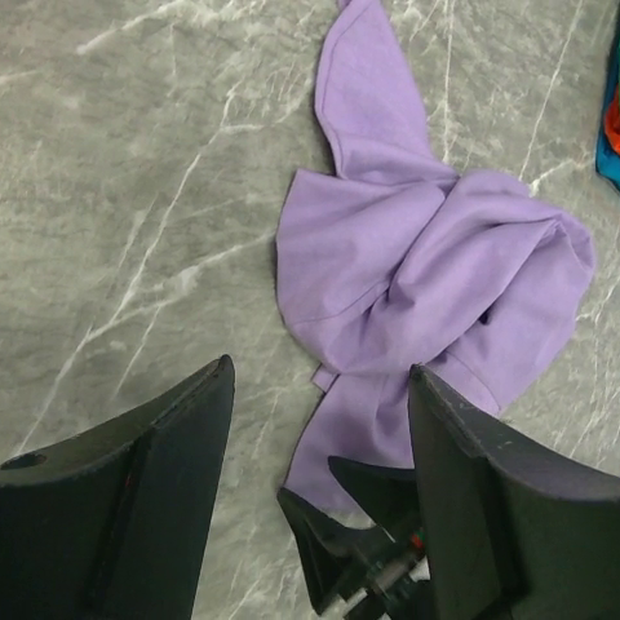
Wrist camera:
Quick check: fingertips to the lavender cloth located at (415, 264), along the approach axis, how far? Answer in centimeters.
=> For the fingertips to be even with the lavender cloth, the arm must advance 17.0 centimetres.
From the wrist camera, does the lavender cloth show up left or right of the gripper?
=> To grasp the lavender cloth, the jaws have to slide right.
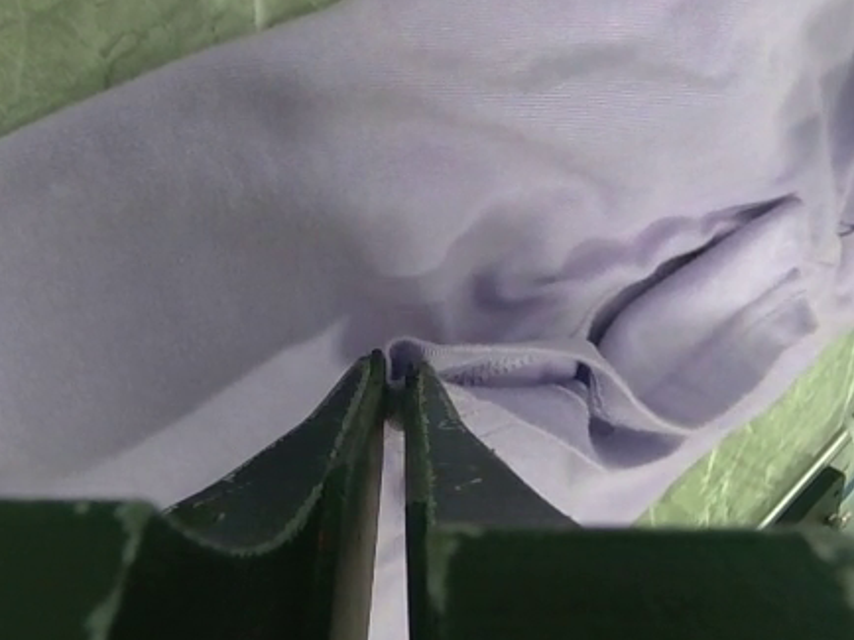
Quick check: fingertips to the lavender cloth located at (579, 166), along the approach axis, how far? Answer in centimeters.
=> For the fingertips to be even with the lavender cloth, the arm must advance 5.5 centimetres.
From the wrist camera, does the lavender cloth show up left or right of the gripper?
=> To grasp the lavender cloth, the jaws have to slide right.
